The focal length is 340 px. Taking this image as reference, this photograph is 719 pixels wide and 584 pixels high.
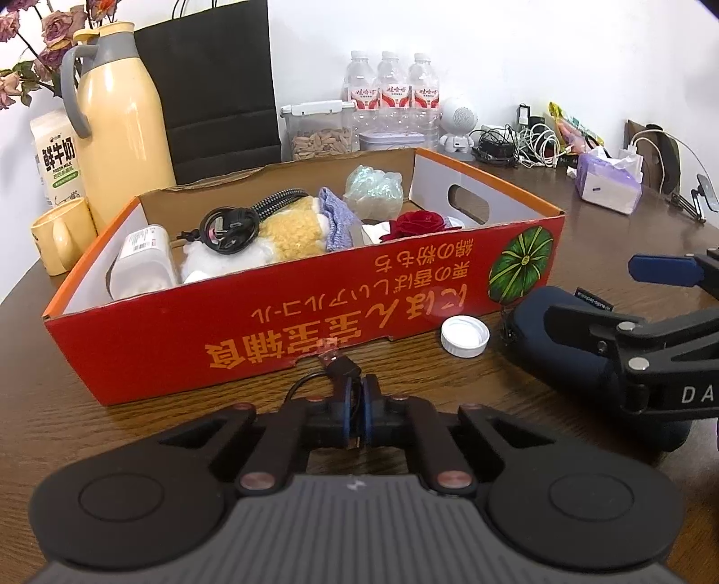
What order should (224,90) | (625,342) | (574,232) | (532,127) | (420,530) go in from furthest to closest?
(532,127)
(224,90)
(574,232)
(625,342)
(420,530)

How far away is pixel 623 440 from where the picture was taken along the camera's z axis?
131 mm

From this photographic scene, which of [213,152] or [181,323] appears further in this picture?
[213,152]

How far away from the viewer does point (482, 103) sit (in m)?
0.632

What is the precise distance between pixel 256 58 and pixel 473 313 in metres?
0.485

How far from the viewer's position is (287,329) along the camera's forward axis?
17.0 cm

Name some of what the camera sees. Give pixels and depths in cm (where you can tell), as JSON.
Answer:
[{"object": "wooden table", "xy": [54, 404]}, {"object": "thin black cable", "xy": [335, 366]}, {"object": "plush toy", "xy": [288, 236], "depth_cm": 21.2}, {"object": "red cardboard box", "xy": [288, 324], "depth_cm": 16.7}, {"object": "white bottle cap", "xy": [465, 336], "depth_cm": 19.5}]

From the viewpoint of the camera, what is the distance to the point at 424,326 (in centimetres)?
20.4

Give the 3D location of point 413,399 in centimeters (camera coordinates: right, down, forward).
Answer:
(1.8, 3.1, 10.1)

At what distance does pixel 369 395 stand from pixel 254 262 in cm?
13.4

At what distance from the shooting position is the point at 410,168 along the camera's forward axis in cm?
37.9

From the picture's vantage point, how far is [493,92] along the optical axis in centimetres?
61.8

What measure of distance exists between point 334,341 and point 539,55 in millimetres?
869

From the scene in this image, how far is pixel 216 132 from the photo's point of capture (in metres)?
0.456

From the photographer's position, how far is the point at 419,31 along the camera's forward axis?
0.513 meters

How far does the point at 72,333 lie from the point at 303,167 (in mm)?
282

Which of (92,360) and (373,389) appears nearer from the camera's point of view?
(373,389)

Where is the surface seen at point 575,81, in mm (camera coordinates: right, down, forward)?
(596, -594, 621)
